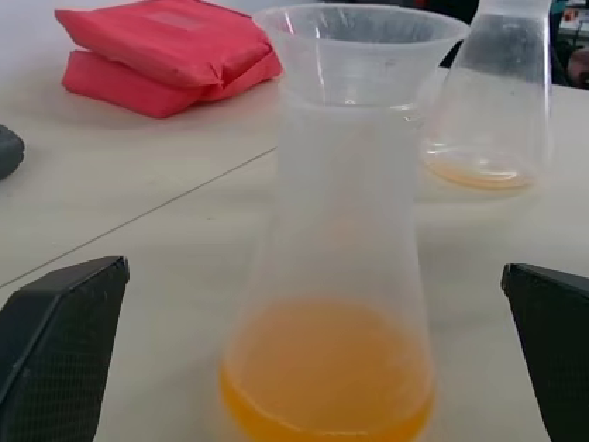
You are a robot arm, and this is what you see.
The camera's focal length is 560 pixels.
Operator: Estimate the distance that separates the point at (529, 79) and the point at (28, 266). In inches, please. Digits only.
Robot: 13.7
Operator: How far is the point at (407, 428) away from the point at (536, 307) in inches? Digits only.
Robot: 5.2
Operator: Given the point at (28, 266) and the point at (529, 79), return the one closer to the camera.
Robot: point at (28, 266)
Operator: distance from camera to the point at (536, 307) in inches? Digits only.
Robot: 3.7
